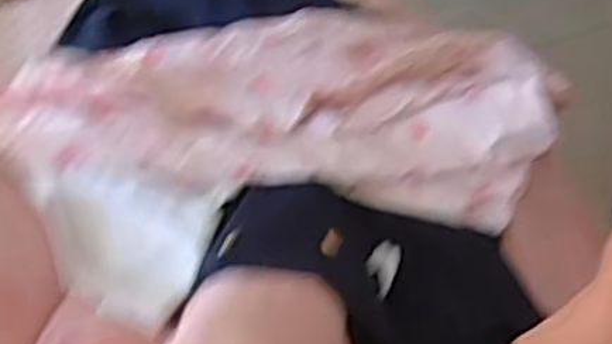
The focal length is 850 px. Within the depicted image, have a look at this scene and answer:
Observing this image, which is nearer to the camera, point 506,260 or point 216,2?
point 506,260

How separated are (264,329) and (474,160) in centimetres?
27.9

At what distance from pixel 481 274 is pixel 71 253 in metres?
0.336

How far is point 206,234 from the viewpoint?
27.99 inches

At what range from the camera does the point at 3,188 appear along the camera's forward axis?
2.418ft

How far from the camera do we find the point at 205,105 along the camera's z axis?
2.514 ft

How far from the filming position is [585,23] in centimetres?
171.5

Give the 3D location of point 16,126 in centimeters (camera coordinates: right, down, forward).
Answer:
(-24.4, -3.8, 76.2)

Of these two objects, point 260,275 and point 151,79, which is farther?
point 151,79

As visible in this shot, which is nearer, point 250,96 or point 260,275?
point 260,275

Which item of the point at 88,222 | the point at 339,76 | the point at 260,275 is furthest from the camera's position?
the point at 339,76

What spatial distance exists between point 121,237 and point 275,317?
192mm

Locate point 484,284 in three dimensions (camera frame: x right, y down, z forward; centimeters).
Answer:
(15.1, 9.5, 71.0)

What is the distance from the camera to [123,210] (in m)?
0.715

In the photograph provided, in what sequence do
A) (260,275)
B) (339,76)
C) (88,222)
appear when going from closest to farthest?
1. (260,275)
2. (88,222)
3. (339,76)

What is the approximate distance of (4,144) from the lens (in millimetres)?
761

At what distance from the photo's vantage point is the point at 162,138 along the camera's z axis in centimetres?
74.0

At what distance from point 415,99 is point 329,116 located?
8.0cm

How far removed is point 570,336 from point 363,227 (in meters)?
0.239

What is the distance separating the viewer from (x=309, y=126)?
758 millimetres

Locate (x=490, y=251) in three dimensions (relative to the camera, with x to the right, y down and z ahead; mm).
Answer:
(159, 69, 725)

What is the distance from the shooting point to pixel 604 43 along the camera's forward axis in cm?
159.7

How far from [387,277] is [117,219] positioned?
0.224 meters
